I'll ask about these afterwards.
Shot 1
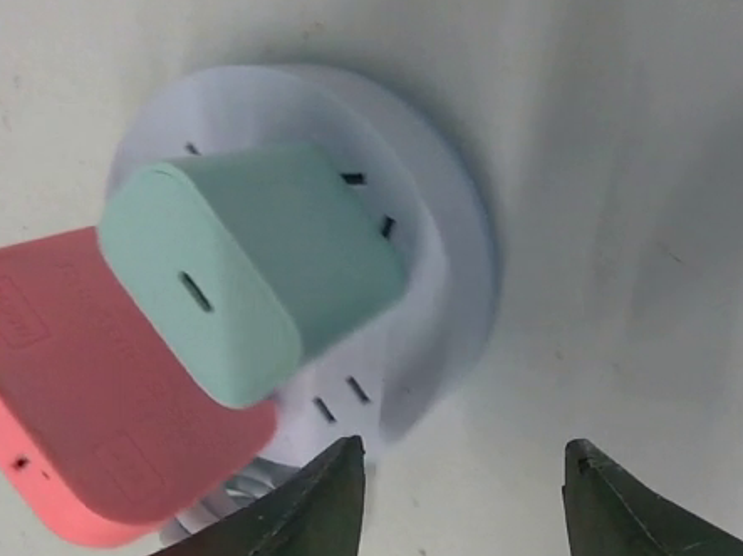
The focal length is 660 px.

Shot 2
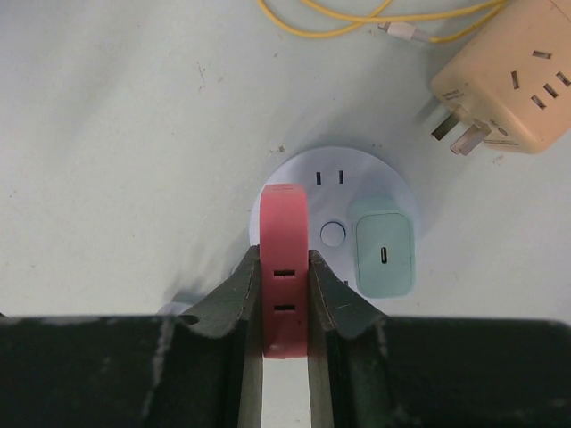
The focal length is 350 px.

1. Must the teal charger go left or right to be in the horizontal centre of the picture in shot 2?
Left
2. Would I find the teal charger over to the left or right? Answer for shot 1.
Left
